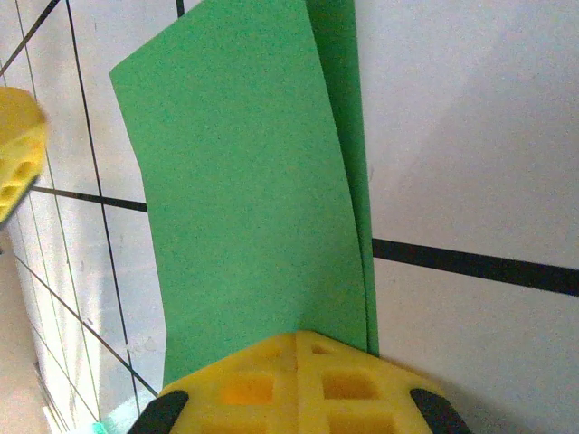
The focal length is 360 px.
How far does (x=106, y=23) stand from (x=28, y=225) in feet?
0.764

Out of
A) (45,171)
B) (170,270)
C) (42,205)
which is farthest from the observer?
(42,205)

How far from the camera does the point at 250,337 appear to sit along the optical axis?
9.5cm

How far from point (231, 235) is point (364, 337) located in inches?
1.62

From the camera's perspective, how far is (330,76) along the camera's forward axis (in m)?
0.061

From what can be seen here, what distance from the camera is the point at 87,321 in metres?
0.215

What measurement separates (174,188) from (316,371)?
6.7 cm

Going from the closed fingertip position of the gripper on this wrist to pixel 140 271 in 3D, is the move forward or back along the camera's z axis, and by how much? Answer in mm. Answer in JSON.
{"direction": "forward", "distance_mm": 45}

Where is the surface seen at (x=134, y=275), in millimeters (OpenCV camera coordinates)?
(-62, 22, 143)

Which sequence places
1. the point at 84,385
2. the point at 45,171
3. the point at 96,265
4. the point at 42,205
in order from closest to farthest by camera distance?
the point at 96,265, the point at 45,171, the point at 42,205, the point at 84,385

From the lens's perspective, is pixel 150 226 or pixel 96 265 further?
pixel 96 265

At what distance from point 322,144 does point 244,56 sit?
2.7 centimetres

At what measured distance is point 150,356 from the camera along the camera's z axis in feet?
0.494

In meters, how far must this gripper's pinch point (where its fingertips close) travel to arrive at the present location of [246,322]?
0.015

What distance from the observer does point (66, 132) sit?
16.6 centimetres

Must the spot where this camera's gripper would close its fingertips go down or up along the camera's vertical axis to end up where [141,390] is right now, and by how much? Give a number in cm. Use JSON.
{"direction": "down", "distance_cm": 4.7}

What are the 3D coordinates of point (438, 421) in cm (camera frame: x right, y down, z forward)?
(2.2, 3.0, 5.3)

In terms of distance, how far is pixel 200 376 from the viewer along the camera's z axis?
6.9 centimetres

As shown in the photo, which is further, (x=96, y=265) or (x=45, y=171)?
(x=45, y=171)

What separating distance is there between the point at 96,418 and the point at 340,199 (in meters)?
0.287

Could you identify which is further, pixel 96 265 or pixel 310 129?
pixel 96 265

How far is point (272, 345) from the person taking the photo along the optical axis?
3.18 inches

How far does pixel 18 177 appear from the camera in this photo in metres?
0.161

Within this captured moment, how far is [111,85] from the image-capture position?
4.76 inches

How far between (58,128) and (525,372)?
20.3 cm

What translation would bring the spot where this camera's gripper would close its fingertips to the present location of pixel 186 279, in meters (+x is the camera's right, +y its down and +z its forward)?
(-0.034, -0.016, 0.019)

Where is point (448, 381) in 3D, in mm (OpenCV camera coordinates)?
(26, 26, 57)
